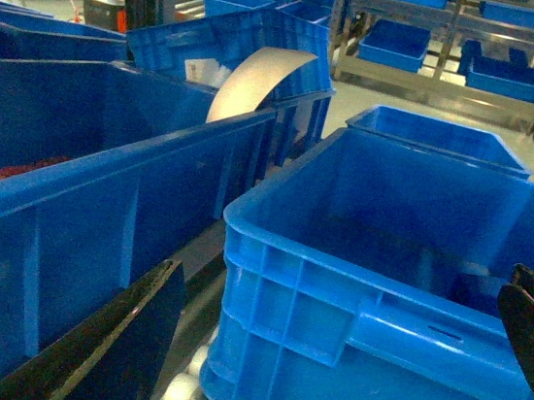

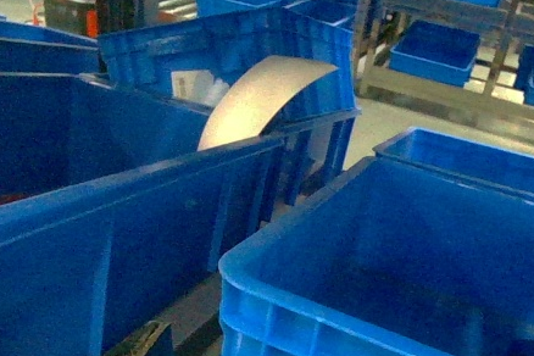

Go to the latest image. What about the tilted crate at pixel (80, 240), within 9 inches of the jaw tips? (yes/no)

No.

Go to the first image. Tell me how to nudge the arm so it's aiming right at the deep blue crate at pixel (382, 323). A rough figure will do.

Right 1 inch and down 5 inches.

